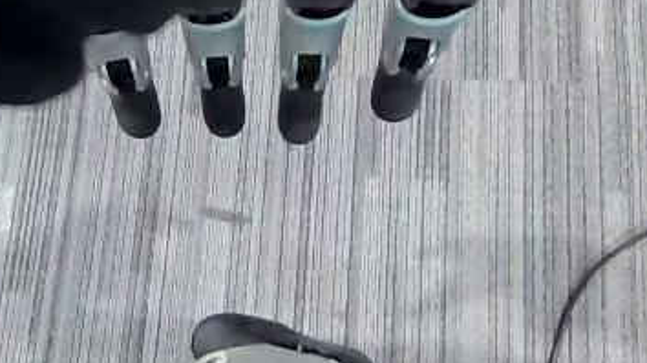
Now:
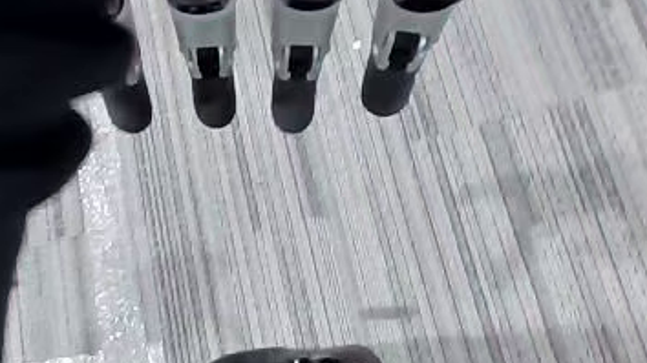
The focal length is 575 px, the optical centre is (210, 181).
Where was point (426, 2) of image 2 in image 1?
on the gripper
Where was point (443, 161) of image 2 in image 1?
hidden
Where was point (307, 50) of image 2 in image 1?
on the gripper
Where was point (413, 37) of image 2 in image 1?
on the gripper
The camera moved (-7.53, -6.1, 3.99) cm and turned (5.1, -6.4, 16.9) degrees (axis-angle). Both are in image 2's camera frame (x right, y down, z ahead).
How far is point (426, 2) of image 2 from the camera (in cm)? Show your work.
Same point in image 1: it moves with the camera, so can't triangulate
Depth by eye ≈ 14.1 cm
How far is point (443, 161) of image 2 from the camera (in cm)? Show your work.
Same point in image 1: hidden, so can't triangulate
Depth by eye ≈ 61.8 cm
